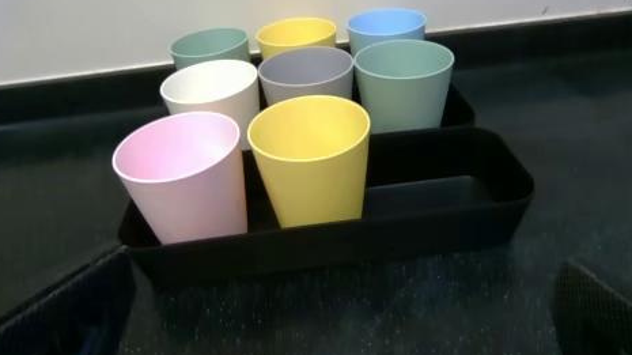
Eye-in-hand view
The width across the pink cup @ <176, 159> works out to 7 cm.
The yellow cup @ <309, 131> measures 6 cm across.
Measured across, the pale green cup @ <402, 65> comes to 7 cm.
The vector from the grey cup @ <309, 71> to the pink cup @ <176, 159> has a length of 14 cm.
The estimated distance from the black tray @ <447, 181> to the yellow cup @ <309, 131> is 12 cm.
